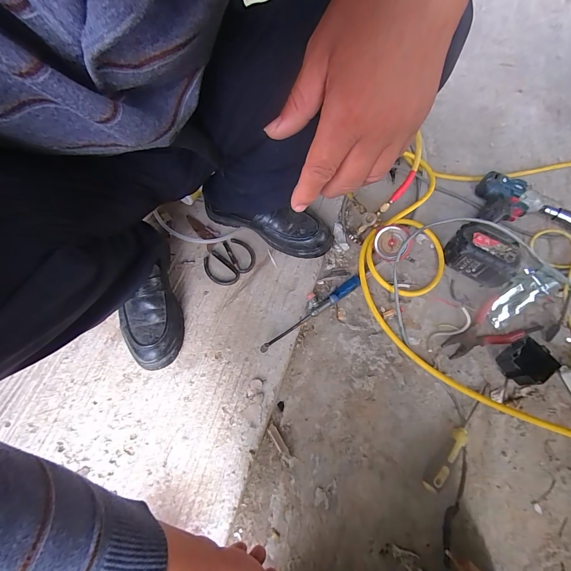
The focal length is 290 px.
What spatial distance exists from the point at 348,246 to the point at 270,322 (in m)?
0.242

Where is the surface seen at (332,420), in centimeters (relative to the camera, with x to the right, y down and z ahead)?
(8.2, 23.6, 51.5)

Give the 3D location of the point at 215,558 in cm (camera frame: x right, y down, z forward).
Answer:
(-6.4, 25.0, 26.9)

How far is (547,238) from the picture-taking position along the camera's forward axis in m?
0.648

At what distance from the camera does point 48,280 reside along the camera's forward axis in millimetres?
230

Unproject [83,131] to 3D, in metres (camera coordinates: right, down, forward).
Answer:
(-0.161, -0.123, 0.235)

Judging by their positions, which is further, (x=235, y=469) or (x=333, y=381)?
(x=333, y=381)

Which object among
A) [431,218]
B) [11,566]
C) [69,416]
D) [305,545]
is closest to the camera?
[11,566]

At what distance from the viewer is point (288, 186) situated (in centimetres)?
48.0

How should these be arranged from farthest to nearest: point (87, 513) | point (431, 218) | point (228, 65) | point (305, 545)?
point (431, 218)
point (305, 545)
point (228, 65)
point (87, 513)

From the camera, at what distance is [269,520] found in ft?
1.504

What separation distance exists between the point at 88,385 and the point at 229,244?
373mm

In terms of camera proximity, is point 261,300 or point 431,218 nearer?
point 261,300

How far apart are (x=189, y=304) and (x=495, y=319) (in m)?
0.599

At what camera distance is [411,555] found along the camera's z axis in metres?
0.430

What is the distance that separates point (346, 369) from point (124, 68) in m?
0.514

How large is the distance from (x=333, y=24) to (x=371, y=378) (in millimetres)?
499

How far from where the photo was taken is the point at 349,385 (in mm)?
537

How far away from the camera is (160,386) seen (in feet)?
1.722

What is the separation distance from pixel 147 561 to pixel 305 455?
310 mm

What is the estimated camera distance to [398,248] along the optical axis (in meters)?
0.570

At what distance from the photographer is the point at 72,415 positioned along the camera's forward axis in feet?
1.677

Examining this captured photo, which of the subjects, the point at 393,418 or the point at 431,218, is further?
the point at 431,218
